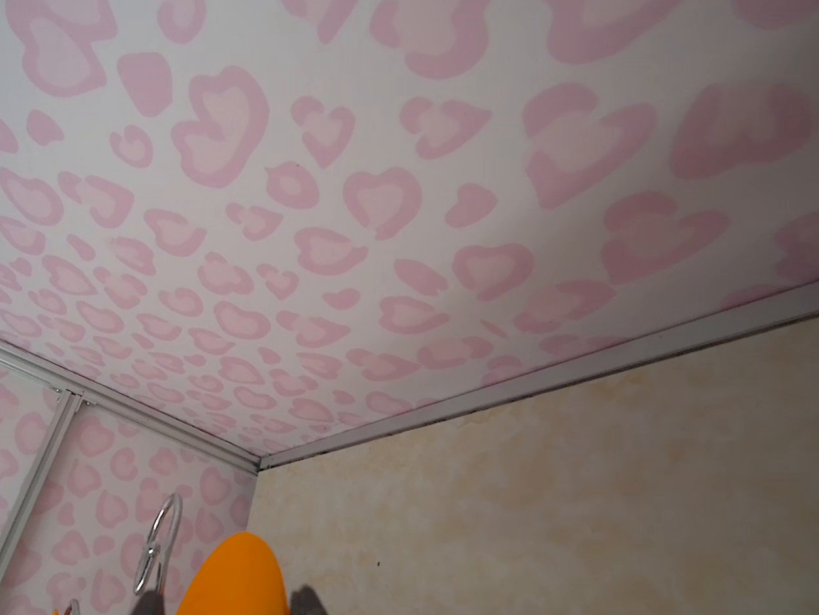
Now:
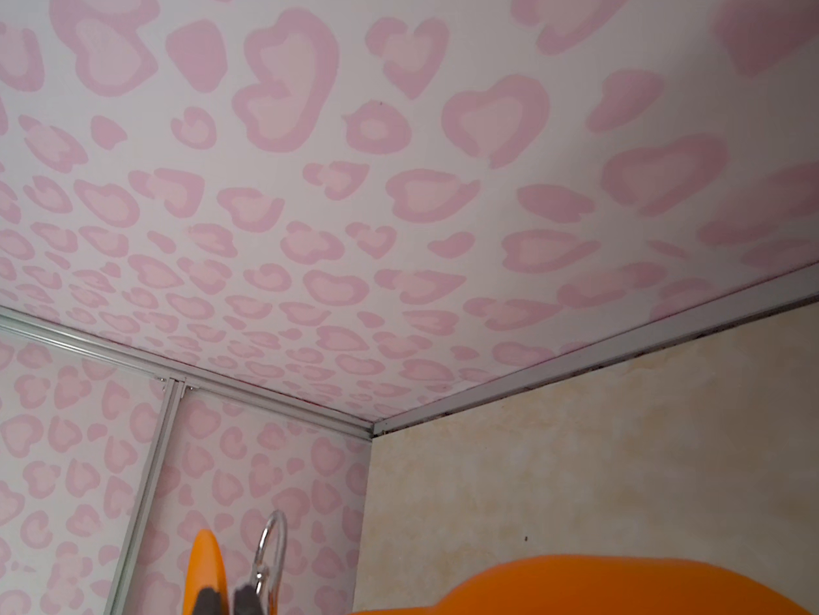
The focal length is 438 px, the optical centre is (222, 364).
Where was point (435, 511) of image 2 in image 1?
[306, 541]
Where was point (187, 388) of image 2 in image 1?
[84, 402]
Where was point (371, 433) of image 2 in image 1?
[258, 467]
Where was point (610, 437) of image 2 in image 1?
[447, 478]
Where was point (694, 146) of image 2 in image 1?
[513, 252]
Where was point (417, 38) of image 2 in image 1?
[331, 120]
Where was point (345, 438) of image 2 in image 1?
[234, 470]
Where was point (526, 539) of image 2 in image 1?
[378, 564]
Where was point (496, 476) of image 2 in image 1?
[359, 509]
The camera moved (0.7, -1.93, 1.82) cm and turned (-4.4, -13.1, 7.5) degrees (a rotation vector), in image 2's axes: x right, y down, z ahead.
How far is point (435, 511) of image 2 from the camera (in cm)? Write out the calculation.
In image 1: (306, 541)
Lens distortion: small, but non-square pixels can throw off triangulation
Depth by eye ≈ 59.7 cm
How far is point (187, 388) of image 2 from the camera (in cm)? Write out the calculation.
In image 1: (84, 402)
Lens distortion: small
Corrected for the turn = (84, 402) rotated by (4.4, 13.1, -7.5) degrees = (192, 378)
Parallax in y = 378 − 388 = -10 px
Pixels from centre = 378 − 364 = 14 px
Depth = (focal length × move down − pixels from centre × move ahead) ÷ parallax = (438 × (-1.93) − 14 × 1.82) ÷ (-10) = (-845.34 − 25.48) ÷ (-10) = -870.82 ÷ (-10) = 87.1 cm
